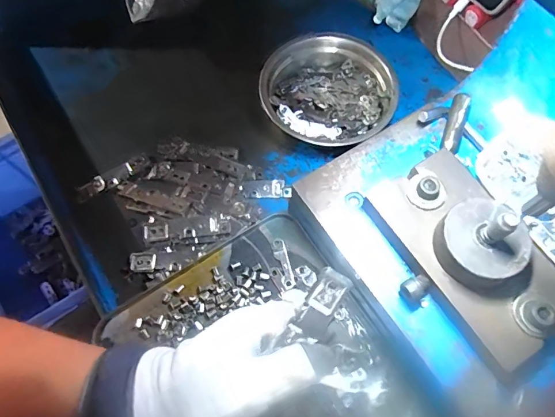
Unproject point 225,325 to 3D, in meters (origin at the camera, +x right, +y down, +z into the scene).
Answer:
(-0.033, 0.074, 0.263)

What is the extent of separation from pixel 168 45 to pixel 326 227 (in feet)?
1.259

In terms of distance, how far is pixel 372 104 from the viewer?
0.455 metres

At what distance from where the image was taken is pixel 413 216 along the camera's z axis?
0.312m

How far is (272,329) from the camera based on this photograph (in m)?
0.250

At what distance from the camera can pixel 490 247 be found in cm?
27.6

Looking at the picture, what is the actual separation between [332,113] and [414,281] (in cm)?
23.1

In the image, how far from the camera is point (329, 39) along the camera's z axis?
469mm

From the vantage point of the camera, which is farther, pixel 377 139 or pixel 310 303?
pixel 377 139

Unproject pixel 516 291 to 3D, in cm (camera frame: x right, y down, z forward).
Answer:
(16.5, 5.7, 28.6)

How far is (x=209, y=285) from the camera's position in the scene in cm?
35.9

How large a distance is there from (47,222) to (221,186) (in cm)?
68.3

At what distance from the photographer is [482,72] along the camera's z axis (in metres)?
0.364

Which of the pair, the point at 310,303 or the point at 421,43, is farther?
the point at 421,43

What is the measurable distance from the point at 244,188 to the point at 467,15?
30.6 centimetres

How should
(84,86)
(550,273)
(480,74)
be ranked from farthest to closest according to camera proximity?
1. (84,86)
2. (480,74)
3. (550,273)

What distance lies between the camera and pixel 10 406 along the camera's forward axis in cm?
26.1

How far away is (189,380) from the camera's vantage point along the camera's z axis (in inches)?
9.70

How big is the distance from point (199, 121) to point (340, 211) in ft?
0.779

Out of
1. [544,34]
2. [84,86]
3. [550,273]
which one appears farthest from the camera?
[84,86]

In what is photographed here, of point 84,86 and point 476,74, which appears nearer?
point 476,74

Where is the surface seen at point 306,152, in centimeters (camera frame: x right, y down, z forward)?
(3.4, -6.4, 48.1)

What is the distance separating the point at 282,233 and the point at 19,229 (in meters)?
0.799
